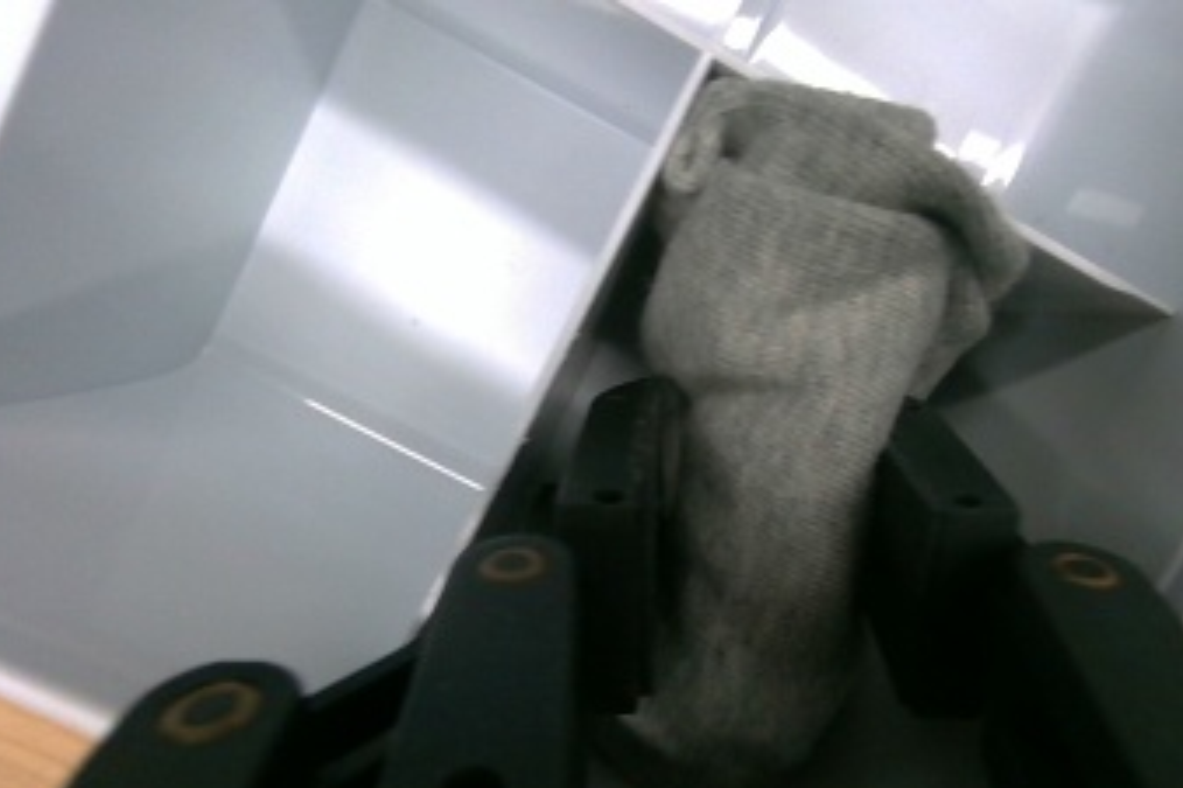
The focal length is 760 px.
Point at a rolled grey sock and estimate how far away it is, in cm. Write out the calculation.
Position in the image: (799, 351)
Edge pixels: (625, 742), (889, 108)
Size in pixels = √((889 − 625)² + (742 − 108)²) = 687 px
Physical size ≈ 7.1 cm
Distance = focal length × physical size ÷ size in pixels = 760 × 7.1 ÷ 687 = 7.9 cm
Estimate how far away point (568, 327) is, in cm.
8.1
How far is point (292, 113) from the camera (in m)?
0.123
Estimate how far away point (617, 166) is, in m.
0.131
